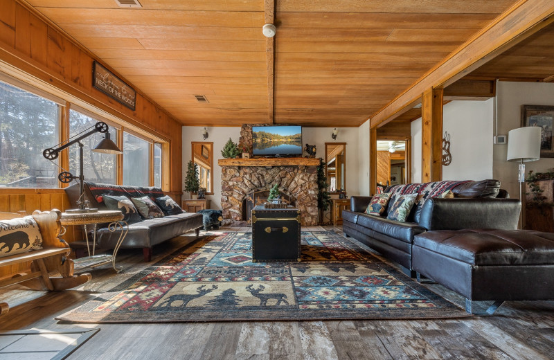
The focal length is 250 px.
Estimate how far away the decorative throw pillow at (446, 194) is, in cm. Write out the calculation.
Edges: (436, 197), (454, 197)
Actual span ≈ 16.4 cm
Span in pixels = 454 − 436 = 18 px
Depth = focal length × actual span / span in pixels = 250 × 16.4 / 18 = 227.8 cm
